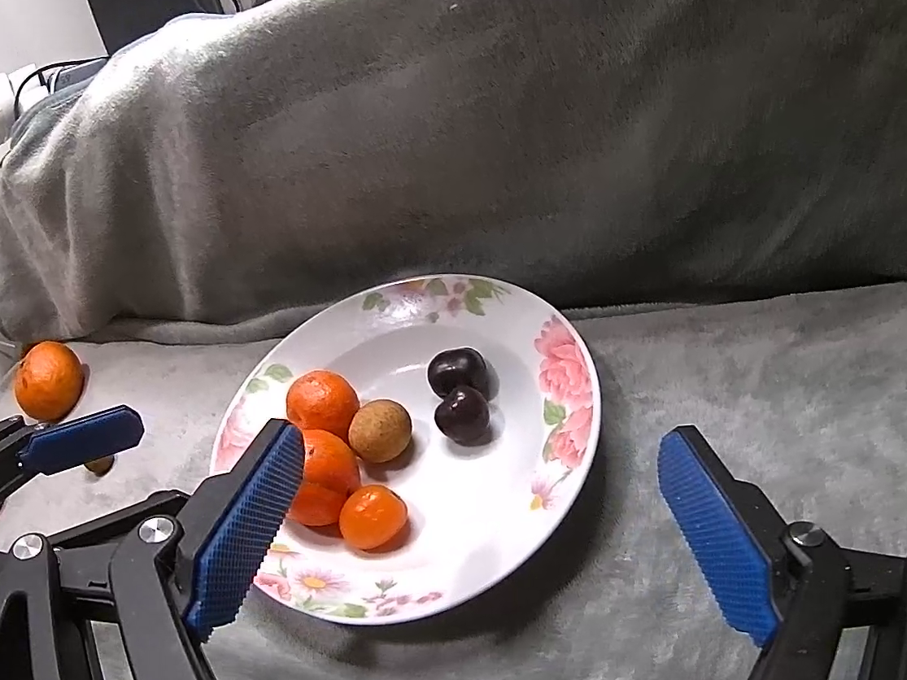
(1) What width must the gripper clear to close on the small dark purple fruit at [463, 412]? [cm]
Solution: Best guess: 2.3 cm.
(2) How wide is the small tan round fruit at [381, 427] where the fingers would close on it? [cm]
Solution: 2.7 cm or so.
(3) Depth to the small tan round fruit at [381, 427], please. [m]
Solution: Depth: 0.204 m.
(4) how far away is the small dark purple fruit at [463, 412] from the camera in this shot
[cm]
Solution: About 20.8 cm from the camera.
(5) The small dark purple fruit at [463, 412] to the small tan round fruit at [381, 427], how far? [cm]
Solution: Straight line: 3.5 cm.
